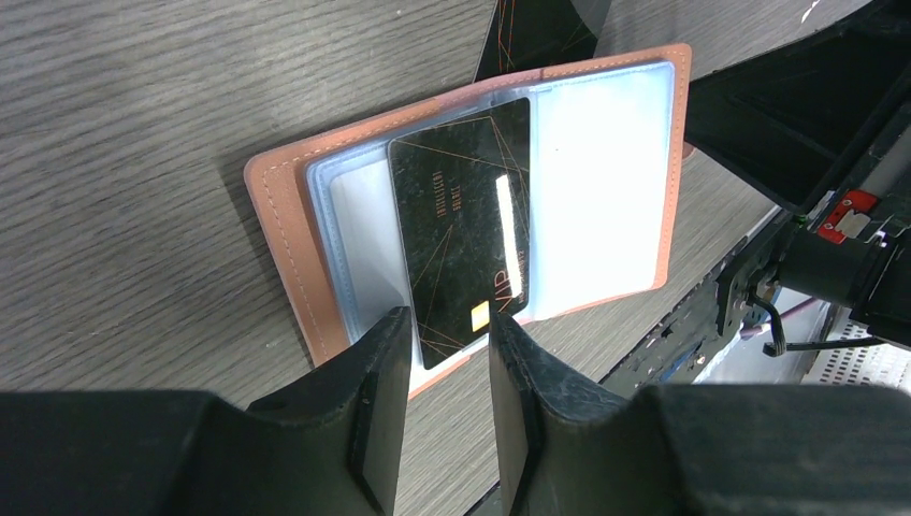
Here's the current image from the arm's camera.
Q1. Tell me which way, left or right, the TCP should go for the salmon-tan folding leather-look wallet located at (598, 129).
A1. right

Q2. Approach-axis distance from fingertips to the thin credit card located at (457, 161), please.
A2. about 3.0 cm

Q3. What is the depth gap between the gripper fingertips and the salmon-tan folding leather-look wallet, along the approach direction only?
A3. about 6.0 cm

Q4. How far should you strafe to line up with the thin credit card located at (457, 161)?
A4. 0.4 cm right

